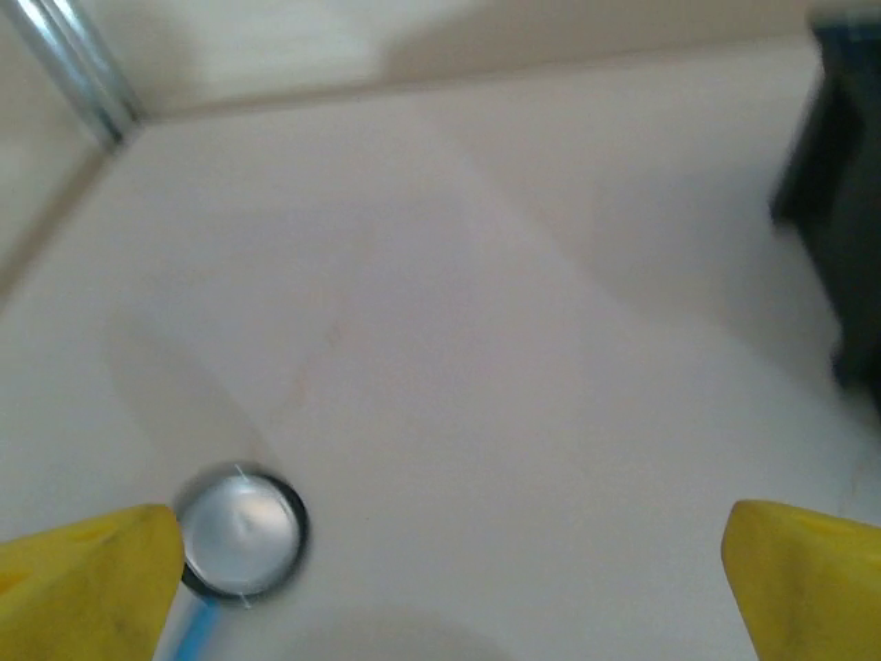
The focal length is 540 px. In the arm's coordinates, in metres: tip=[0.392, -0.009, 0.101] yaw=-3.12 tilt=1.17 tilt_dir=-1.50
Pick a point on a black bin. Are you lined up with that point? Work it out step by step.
Black bin: pixel (847, 207)
Spot straight below the gripper: (490, 645)
Error right in the image ≈ 0.145 m
Error up in the image ≈ 0.129 m
Image right, in the arm's axes = (cos(yaw), sin(yaw)) = (cos(-3.12), sin(-3.12)) = (-1.000, -0.022)
Image up, in the arm's axes = (-sin(yaw), cos(yaw)) = (0.022, -1.000)
Move = error right × image right + error up × image up = 0.145 × (-1.000, -0.022) + 0.129 × (0.022, -1.000) = (-0.142, -0.132) m
Goal = tip + move = (0.392, -0.009) + (-0.142, -0.132) = (0.250, -0.141) m
Distance to move = √((-0.142)² + (-0.132)²) = 0.194 m
Lined up (within 0.02 m)? 0.194 ≥ 0.02, so no
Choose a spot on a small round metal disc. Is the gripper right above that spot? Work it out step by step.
Small round metal disc: pixel (241, 533)
Spot straight below the gripper: (490, 645)
Error right in the image ≈ -0.079 m
Error up in the image ≈ 0.033 m
Image right, in the arm's axes = (cos(yaw), sin(yaw)) = (cos(-3.12), sin(-3.12)) = (-1.000, -0.022)
Image up, in the arm's axes = (-sin(yaw), cos(yaw)) = (0.022, -1.000)
Move = error right × image right + error up × image up = -0.079 × (-1.000, -0.022) + 0.033 × (0.022, -1.000) = (0.080, -0.031) m
Goal = tip + move = (0.392, -0.009) + (0.080, -0.031) = (0.472, -0.040) m
Distance to move = √(0.080² + (-0.031)²) = 0.086 m
Lined up (within 0.02 m)? 0.086 ≥ 0.02, so no
